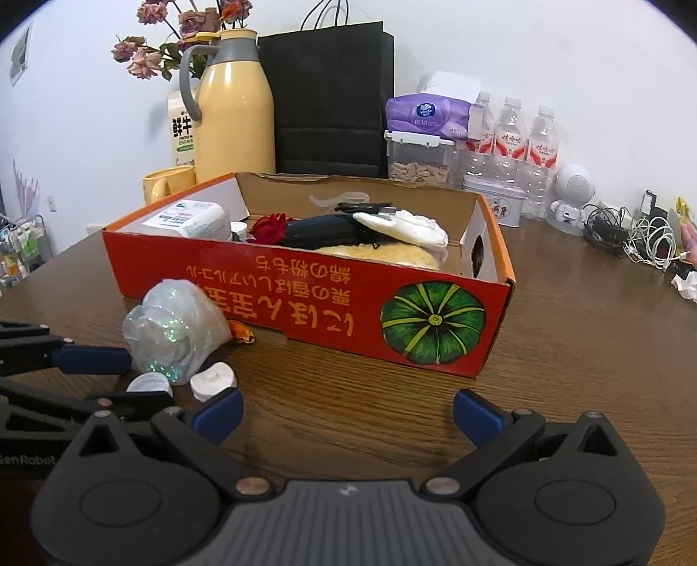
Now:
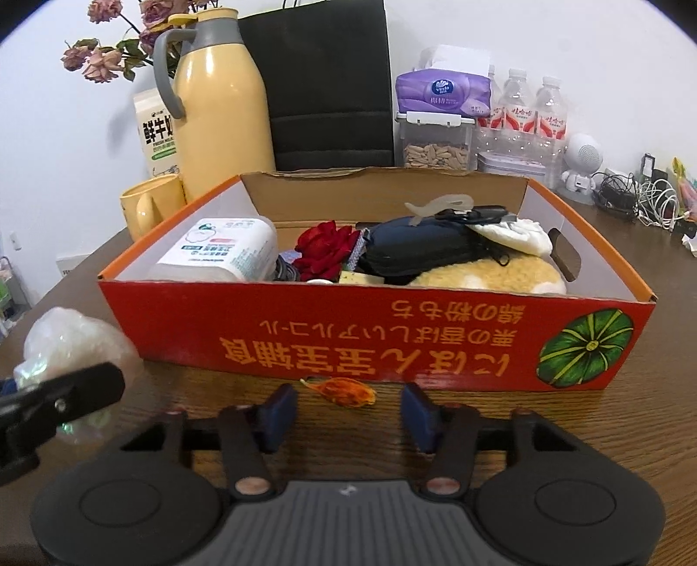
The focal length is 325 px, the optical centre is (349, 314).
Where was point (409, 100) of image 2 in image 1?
[396, 121]
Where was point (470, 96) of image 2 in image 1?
[450, 119]
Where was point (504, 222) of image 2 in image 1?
[383, 213]
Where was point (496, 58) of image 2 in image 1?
[494, 86]
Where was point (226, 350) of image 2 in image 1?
hidden
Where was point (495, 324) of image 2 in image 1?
[330, 282]
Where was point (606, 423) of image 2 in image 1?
hidden
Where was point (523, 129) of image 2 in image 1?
[511, 156]
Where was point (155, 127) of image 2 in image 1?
[182, 124]
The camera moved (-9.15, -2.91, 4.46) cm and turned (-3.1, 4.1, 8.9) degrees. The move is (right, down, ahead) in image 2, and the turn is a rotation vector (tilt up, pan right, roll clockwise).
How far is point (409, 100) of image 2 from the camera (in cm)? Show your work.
Same point in image 1: (396, 121)
Lens distortion: too large to triangulate
Depth by eye ≈ 38.2 cm
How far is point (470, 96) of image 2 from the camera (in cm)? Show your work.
Same point in image 1: (450, 119)
Lens distortion: too large to triangulate
Depth by eye ≈ 34.4 cm
